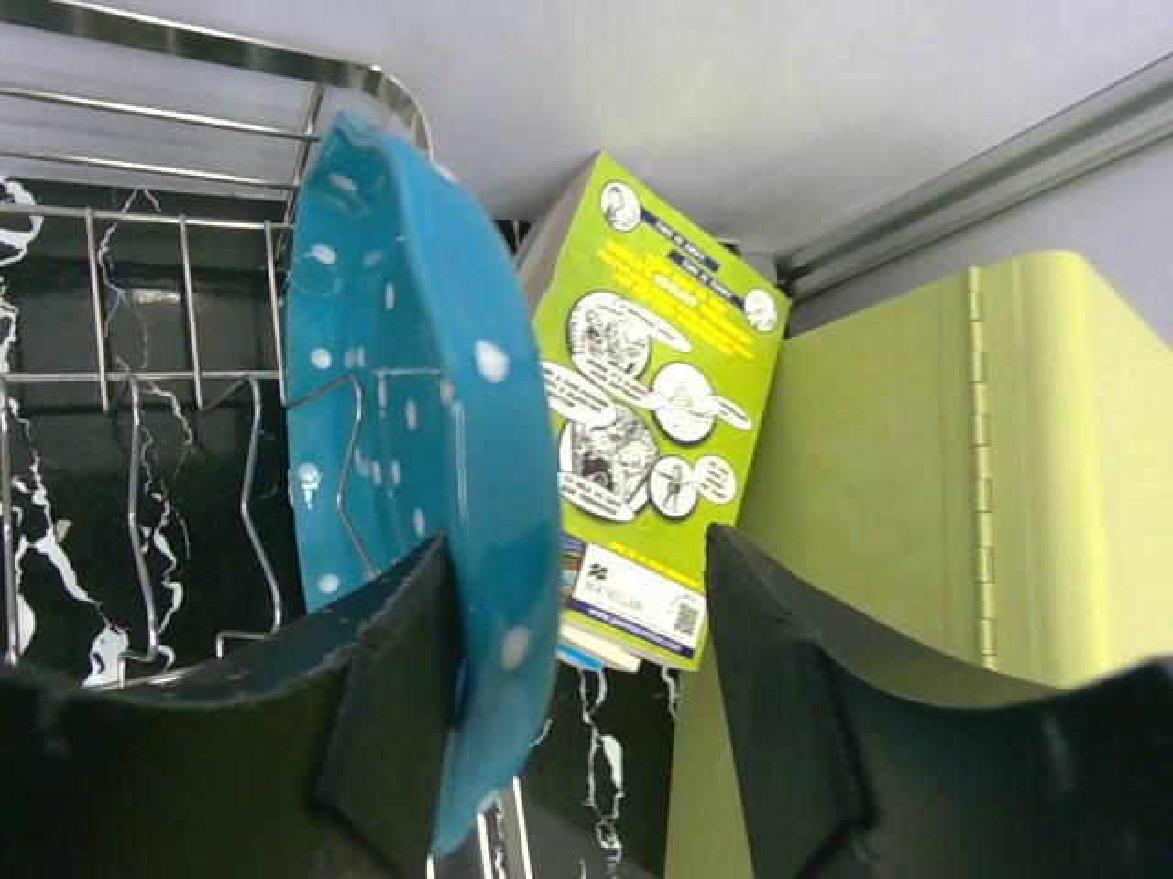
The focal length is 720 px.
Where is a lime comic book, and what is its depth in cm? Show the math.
Position in the image: (660, 442)
Edges: (568, 635), (673, 209)
Size in the image = sqrt((673 - 568)**2 + (635 - 209)**2) = 439 px
Physical size ~ 20.3 cm
Depth = focal length * physical size / size in the image = 720 * 20.3 / 439 = 33.3 cm
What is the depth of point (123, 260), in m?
0.284
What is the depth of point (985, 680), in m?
0.070
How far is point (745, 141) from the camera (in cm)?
33.8
